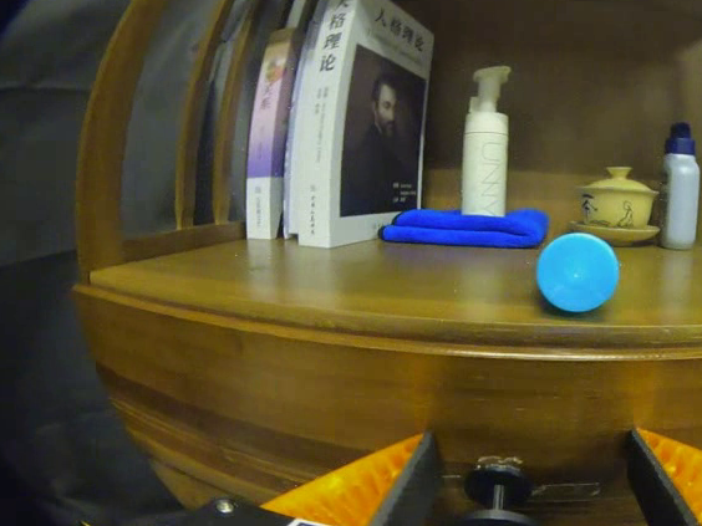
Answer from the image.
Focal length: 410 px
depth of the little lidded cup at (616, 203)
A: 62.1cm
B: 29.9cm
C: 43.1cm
B
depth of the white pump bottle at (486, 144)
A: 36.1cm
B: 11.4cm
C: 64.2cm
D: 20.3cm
A
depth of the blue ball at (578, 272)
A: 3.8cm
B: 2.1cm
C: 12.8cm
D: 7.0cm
C
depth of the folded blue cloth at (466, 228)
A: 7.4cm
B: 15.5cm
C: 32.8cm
C
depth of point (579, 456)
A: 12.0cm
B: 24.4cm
A
